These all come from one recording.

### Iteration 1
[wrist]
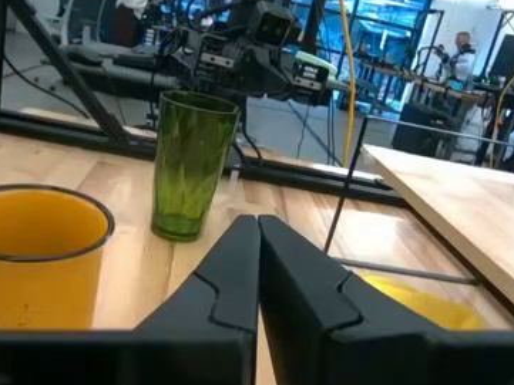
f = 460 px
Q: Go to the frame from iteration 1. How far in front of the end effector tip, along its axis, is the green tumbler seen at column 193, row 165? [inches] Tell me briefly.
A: 14.4 inches more.

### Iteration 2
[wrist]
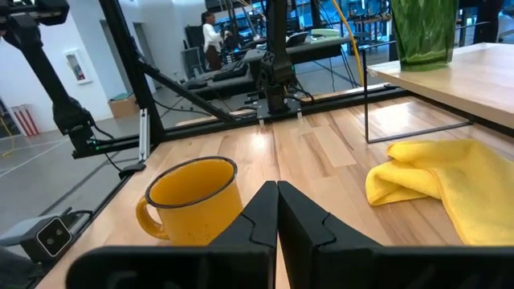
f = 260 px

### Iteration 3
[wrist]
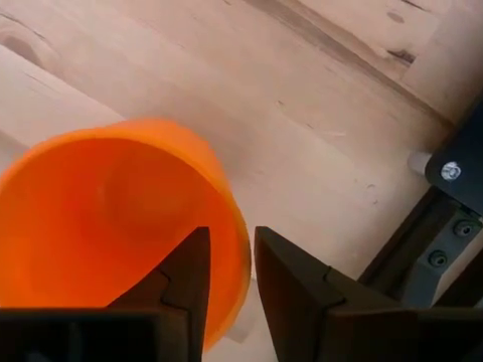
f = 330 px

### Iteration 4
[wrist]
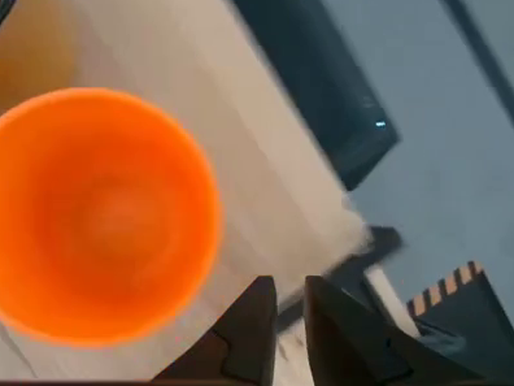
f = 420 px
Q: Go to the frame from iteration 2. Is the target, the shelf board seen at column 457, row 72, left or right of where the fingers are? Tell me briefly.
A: Confirmed: right.

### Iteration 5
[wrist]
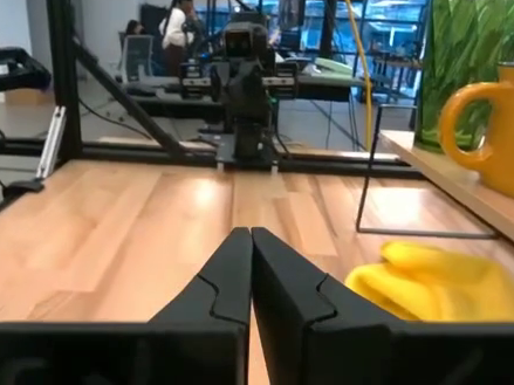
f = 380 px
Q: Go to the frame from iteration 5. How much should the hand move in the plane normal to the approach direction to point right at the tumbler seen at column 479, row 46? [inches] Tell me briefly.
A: Approximately 9.1 inches to the right and 1.9 inches up.
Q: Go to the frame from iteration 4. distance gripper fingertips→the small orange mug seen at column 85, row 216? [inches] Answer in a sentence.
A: I'd put it at 4.0 inches.
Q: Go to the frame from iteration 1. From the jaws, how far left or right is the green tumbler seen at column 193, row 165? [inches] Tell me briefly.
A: 1.5 inches to the left or so.
